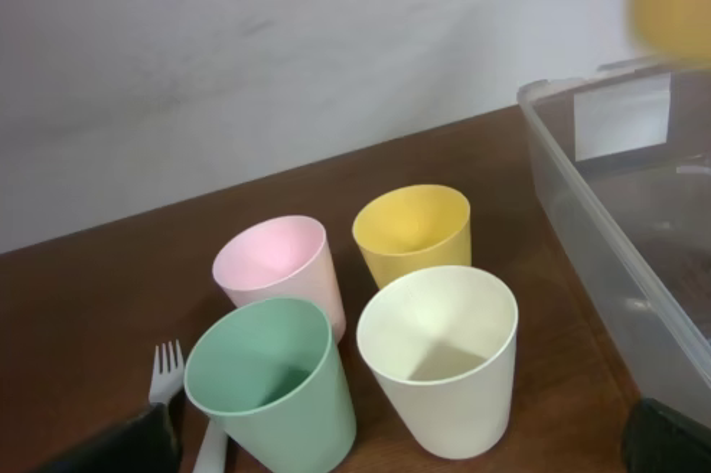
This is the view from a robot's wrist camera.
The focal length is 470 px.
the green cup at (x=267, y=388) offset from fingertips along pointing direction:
155 millimetres.
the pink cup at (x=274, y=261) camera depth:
340 millimetres.
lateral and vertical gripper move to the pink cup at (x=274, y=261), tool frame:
96 millimetres to the left, then 78 millimetres down.
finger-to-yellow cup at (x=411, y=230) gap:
249 millimetres.
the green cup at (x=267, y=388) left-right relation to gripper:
Left.
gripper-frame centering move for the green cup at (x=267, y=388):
86 millimetres to the left, then 128 millimetres down.
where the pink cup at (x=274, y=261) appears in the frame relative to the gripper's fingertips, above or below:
Above.
